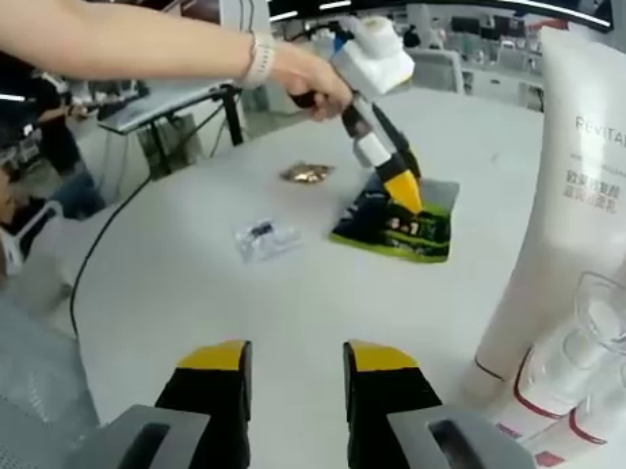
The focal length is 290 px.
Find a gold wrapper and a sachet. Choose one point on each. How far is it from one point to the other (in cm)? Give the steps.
Gold wrapper: pixel (306, 172), depth ≈ 41.7 cm
Sachet: pixel (397, 228), depth ≈ 28.0 cm
Offset in the image plane ≈ 11.7 cm
Depth offset = 41.7 - 28.0 = 13.7 cm
Distance = sqrt(offset in the image plane^2 + depth offset^2) = sqrt(11.7^2 + 13.7^2) = 18.0 cm
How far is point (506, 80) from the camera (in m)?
1.571
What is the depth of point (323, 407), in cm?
14.7
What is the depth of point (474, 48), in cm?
352.1
